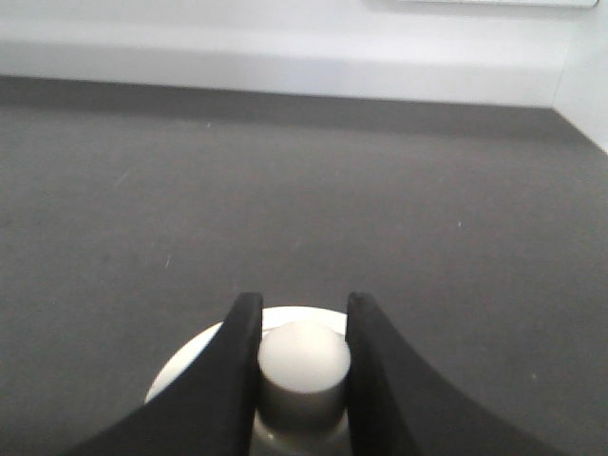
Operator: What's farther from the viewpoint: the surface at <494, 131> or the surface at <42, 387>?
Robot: The surface at <494, 131>
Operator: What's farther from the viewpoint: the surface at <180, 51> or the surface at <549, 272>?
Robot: The surface at <180, 51>
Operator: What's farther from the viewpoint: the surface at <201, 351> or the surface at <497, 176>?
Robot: The surface at <497, 176>
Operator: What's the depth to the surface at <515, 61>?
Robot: 61.1 centimetres
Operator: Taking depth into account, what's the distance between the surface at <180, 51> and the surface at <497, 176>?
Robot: 44.9 centimetres
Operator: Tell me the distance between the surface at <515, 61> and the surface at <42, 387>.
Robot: 62.0 centimetres
